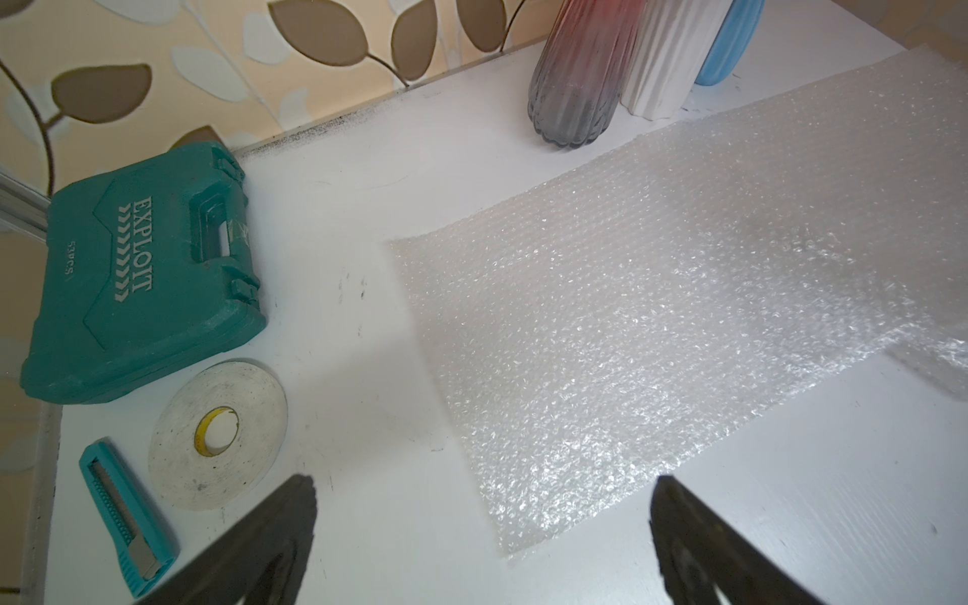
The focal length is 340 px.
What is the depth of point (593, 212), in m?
0.386
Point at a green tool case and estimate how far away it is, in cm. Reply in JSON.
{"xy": [149, 303], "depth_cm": 31.9}
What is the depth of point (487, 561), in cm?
26.6
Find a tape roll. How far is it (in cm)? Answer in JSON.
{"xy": [196, 477], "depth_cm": 29.9}
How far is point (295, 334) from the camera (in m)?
0.355
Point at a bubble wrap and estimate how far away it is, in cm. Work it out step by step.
Position in the image: (660, 293)
Edges: (661, 129), (772, 404)
Size in the image = sqrt((772 - 661)^2 + (404 - 129)^2) = 297 px
True size: about 31.3 cm
Depth = focal length * true size / size in the image = 340 * 31.3 / 297 = 35.8 cm
